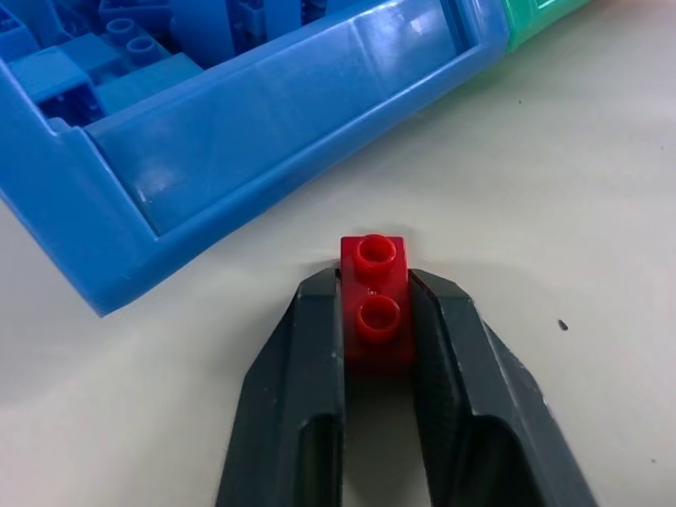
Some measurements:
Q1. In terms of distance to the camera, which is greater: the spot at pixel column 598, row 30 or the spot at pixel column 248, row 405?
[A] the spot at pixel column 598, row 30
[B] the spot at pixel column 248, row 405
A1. A

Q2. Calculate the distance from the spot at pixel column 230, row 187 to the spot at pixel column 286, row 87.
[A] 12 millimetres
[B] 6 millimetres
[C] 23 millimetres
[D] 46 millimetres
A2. C

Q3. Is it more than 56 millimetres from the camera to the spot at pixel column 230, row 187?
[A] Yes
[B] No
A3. A

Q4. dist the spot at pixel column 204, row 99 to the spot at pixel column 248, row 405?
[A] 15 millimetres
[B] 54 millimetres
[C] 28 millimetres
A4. B

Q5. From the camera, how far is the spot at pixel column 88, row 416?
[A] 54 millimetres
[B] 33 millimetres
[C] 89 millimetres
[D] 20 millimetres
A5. C

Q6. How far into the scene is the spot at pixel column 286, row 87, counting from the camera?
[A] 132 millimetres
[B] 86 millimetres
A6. B

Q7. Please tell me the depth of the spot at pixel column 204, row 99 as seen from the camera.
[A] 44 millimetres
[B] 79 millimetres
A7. B

